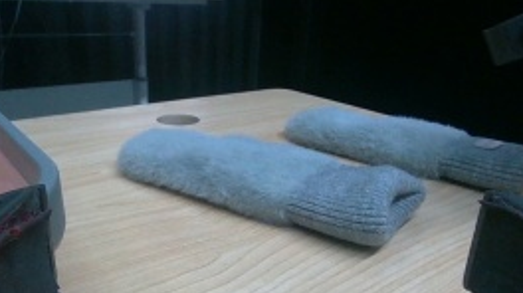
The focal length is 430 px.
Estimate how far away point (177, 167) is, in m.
0.315
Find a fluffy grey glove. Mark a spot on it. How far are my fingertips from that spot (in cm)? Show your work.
Where the fingertips would meet: pixel (256, 218), depth: about 11.4 cm
Fluffy grey glove: pixel (276, 183), depth: about 28.1 cm
Ahead = object depth - fingertip depth = 28.1 - 11.4 = 16.7 cm
Right of the fingertips: about 2.7 cm
Down from the fingertips: about -1.2 cm
Total distance = sqrt(ahead^2 + right^2 + down^2) = sqrt(16.7^2 + 2.7^2 + (-1.2)^2) = 17.0 cm
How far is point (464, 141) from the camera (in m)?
0.358
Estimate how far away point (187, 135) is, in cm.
35.0
